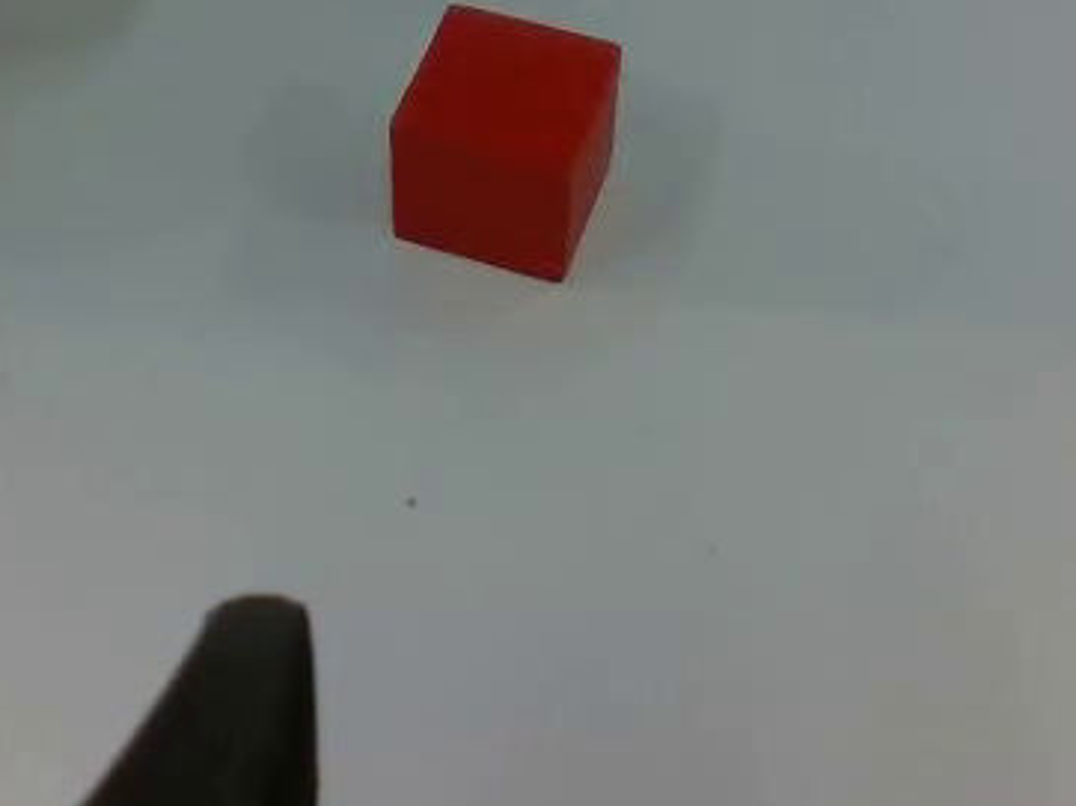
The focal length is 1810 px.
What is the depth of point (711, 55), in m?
0.545
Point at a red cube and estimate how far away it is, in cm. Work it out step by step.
Position in the image: (503, 141)
Endpoints: (469, 261), (532, 22)
Apparent size = sqrt((532 - 469)^2 + (261 - 22)^2) = 247 px
Physical size ≈ 6.7 cm
Distance = focal length * physical size / apparent size = 1810 * 6.7 / 247 = 49.1 cm
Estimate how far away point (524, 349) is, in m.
0.476
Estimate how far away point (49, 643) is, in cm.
42.4
